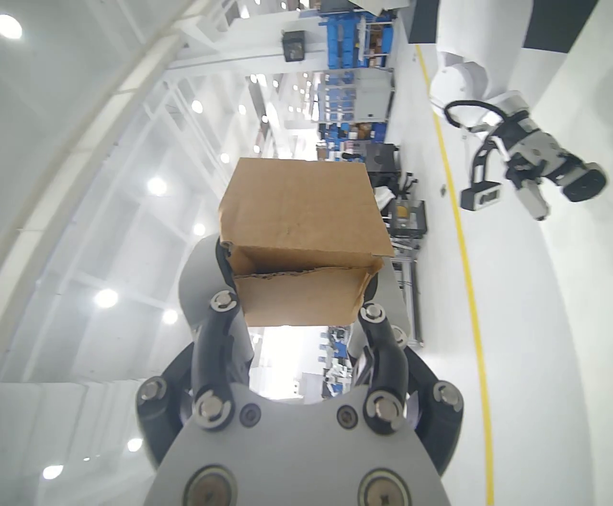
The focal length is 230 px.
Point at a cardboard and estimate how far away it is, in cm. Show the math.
Position in the image: (303, 231)
Edges: (221, 242), (389, 240)
Size in pixels = sqrt((389 - 221)^2 + (242 - 240)^2) = 168 px
True size ≈ 7.4 cm
Distance from the camera = focal length * true size / size in pixels = 230 * 7.4 / 168 = 10.1 cm
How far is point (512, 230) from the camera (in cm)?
143.2
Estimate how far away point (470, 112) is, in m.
0.307
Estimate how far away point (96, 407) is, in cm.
450.3
